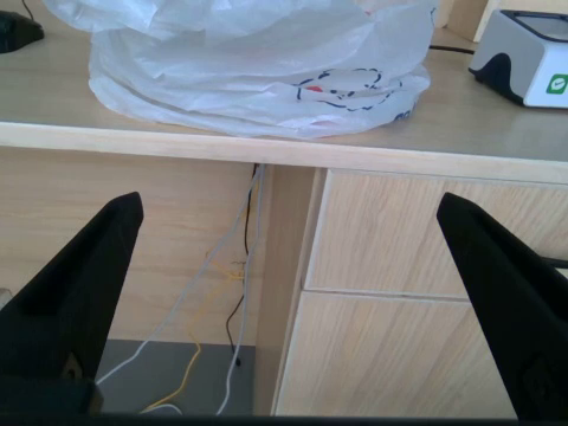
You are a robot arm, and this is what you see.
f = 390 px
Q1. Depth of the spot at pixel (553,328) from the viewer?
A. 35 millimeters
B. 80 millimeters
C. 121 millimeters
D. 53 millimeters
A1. B

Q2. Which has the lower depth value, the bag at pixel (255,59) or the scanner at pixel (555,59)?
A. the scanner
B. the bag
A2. B

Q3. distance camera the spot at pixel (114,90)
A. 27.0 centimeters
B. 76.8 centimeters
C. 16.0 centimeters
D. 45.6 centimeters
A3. A

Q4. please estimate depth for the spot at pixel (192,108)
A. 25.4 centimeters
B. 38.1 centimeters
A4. A

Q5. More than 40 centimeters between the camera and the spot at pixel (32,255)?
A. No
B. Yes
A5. B

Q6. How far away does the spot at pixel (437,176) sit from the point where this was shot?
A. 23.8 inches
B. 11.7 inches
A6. B

